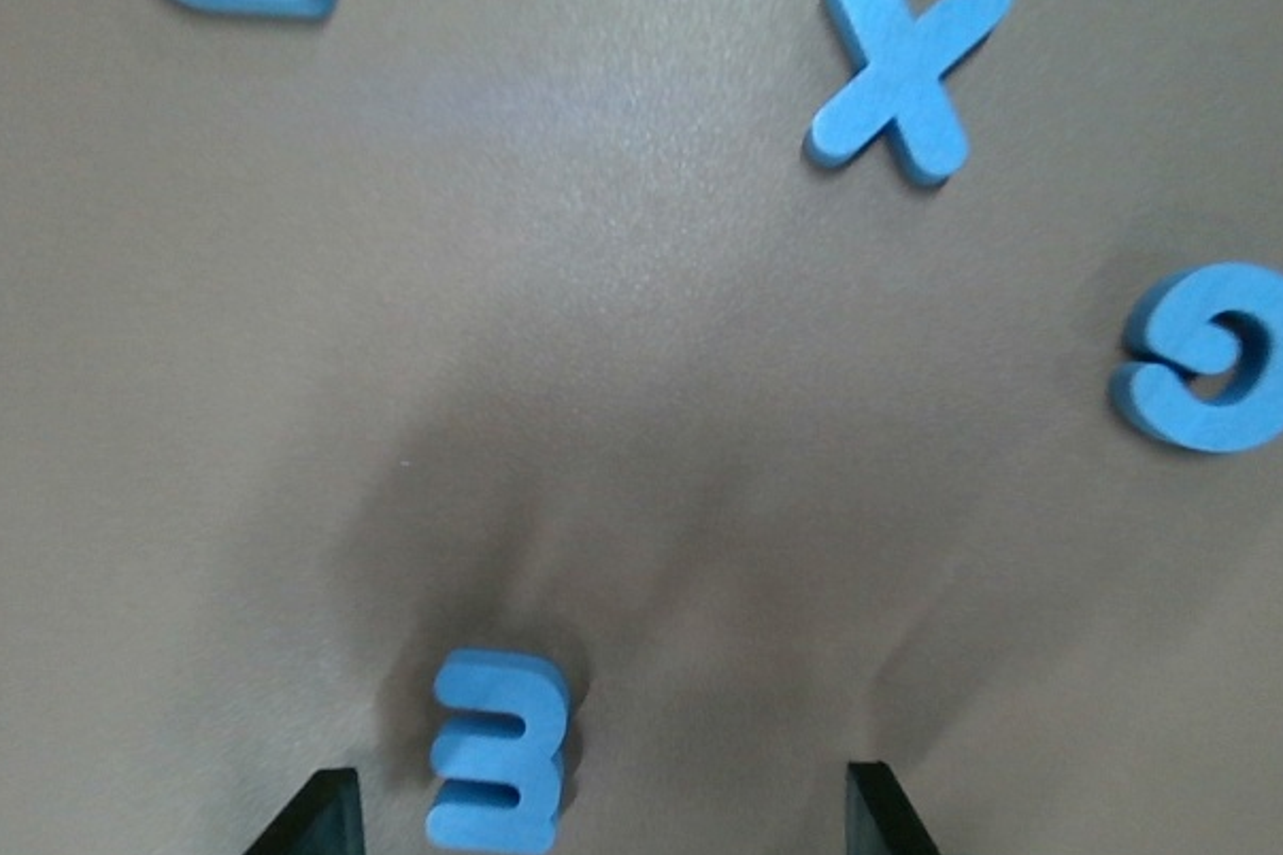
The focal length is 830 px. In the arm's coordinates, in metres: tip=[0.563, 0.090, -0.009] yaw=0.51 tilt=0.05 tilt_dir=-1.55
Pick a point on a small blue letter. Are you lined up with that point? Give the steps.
Small blue letter: pixel (1211, 320)
Going straight down, the gripper lands at: (605, 777)
Error right in the image ≈ 0.107 m
Error up in the image ≈ 0.089 m
Image right, in the arm's axes = (cos(yaw), sin(yaw)) = (cos(0.51), sin(0.51)) = (0.873, 0.488)
Image up, in the arm's axes = (-sin(yaw), cos(yaw)) = (-0.488, 0.873)
Move = error right × image right + error up × image up = 0.107 × (0.873, 0.488) + 0.089 × (-0.488, 0.873) = (0.050, 0.130) m
Target = tip + move = (0.563, 0.090) + (0.050, 0.130) = (0.613, 0.220) m
Distance to move = √(0.050² + 0.130²) = 0.139 m
Lined up (within 0.02 m)? 0.139 ≥ 0.02, so no
